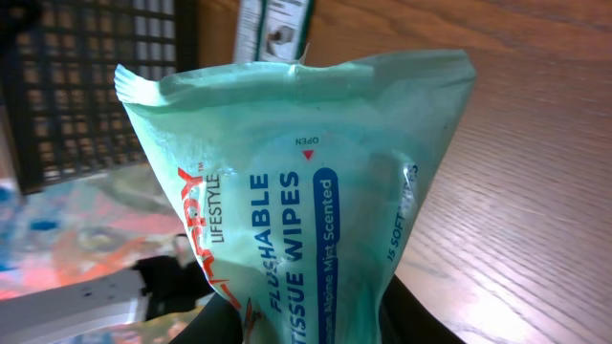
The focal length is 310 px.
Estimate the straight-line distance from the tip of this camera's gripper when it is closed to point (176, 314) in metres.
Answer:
0.46

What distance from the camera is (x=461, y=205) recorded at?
243mm

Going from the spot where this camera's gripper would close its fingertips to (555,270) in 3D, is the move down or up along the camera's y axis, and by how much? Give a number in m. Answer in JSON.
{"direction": "down", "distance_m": 0.031}

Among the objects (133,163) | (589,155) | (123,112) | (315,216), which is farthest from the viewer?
(133,163)

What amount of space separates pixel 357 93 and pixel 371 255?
1.45 inches

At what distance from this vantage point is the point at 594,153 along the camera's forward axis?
180 mm

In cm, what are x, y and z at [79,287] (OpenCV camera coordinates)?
(-30.2, 15.8, 41.6)

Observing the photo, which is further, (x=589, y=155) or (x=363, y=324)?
(x=589, y=155)

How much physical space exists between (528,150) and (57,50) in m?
0.53

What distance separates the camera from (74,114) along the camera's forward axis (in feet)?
1.45

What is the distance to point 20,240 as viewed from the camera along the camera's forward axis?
82.3cm

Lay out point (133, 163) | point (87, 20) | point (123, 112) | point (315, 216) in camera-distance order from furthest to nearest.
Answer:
point (133, 163)
point (123, 112)
point (87, 20)
point (315, 216)

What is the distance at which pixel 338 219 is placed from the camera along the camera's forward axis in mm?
68

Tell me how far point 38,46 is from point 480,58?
494mm

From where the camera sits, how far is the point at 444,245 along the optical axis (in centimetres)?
25.9

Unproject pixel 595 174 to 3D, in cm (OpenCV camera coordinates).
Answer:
(17.2, 0.2, 18.1)

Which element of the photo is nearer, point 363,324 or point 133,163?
point 363,324

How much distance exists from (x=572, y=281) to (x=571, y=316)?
0.02m

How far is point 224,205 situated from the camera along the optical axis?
69mm

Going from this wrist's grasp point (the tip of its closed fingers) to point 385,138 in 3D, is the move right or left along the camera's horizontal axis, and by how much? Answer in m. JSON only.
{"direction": "right", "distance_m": 0.019}

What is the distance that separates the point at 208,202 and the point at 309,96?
0.03 m

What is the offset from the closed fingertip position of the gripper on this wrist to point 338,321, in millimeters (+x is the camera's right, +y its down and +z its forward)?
(8, -1, -26)

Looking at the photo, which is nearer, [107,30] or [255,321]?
[255,321]

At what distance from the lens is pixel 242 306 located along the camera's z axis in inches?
2.73

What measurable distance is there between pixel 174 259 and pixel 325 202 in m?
0.51

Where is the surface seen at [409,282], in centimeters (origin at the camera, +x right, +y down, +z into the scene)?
(10.0, 10.5, 29.0)

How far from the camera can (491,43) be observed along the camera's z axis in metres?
0.21
